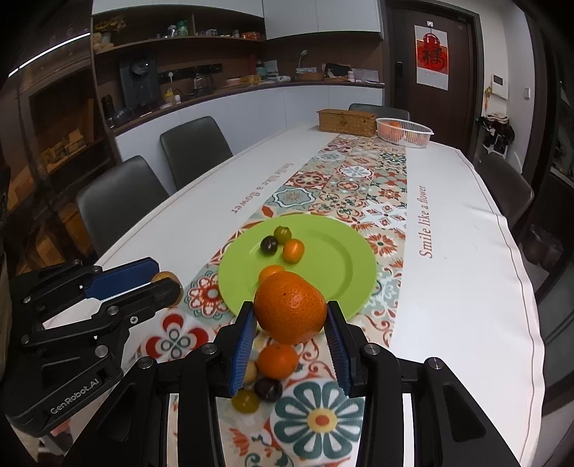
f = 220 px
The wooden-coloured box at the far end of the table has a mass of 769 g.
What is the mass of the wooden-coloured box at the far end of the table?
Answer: The mass of the box is 769 g.
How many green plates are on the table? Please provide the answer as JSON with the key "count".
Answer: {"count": 1}
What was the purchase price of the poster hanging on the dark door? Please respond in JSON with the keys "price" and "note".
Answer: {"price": null, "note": "The purchase price cannot be determined from the photo."}
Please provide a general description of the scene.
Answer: The photo shows an indoor dining area in which a black gripper with blue parts holds a round orange object above a long table. The table has a white covering with a colourful patterned strip, and on it are a plate, several small round objects, a box and a basket. Dark chairs stand around the table, with shelves, a counter and a dark door in the background.
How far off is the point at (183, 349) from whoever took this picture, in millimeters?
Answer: 235 millimeters
